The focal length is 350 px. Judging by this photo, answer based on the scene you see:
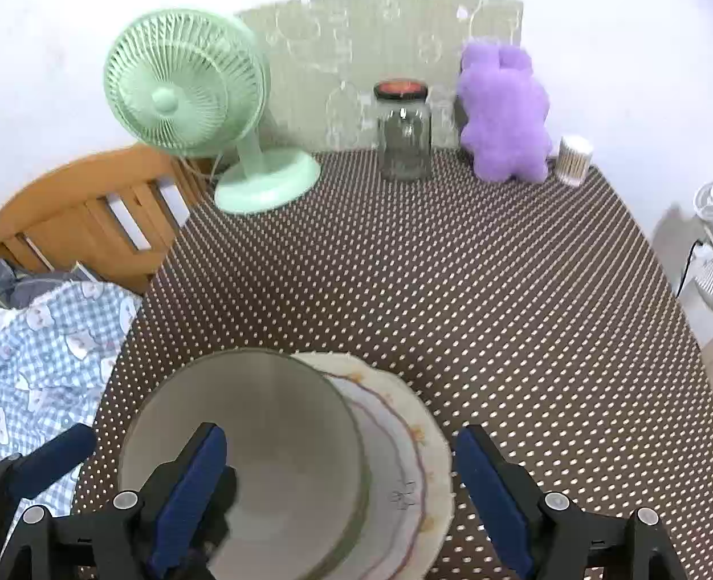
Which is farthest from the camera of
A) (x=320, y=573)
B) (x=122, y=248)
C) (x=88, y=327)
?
(x=122, y=248)

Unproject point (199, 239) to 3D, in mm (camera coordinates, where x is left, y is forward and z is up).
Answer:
(219, 457, 76)

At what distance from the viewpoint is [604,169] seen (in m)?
0.530

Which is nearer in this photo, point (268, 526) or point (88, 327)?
point (268, 526)

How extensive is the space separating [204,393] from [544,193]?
19.70 inches

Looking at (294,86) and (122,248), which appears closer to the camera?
(294,86)

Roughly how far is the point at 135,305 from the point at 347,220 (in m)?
0.582

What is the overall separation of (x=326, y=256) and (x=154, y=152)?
42.9 centimetres

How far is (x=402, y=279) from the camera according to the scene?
1.208 ft

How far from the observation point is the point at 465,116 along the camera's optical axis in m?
0.512

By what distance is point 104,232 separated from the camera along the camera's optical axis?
694mm

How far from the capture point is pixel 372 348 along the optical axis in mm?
314

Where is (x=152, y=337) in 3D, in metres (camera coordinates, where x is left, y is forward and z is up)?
(0.234, 0.352, -0.049)

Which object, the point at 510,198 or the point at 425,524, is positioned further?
the point at 510,198

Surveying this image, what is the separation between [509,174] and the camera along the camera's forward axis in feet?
1.509

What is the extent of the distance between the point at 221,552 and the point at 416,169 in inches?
18.65

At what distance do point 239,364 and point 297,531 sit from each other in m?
0.088

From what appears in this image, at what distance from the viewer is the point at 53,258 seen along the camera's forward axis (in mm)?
754

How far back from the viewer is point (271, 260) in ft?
1.336

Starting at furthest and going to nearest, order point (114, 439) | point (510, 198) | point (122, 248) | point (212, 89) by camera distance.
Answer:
point (122, 248) → point (510, 198) → point (212, 89) → point (114, 439)

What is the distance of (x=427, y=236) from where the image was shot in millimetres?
405

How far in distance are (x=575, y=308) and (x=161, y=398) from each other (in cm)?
37.5

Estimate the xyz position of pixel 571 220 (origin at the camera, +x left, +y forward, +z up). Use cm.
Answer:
(-29.5, 41.2, 10.4)
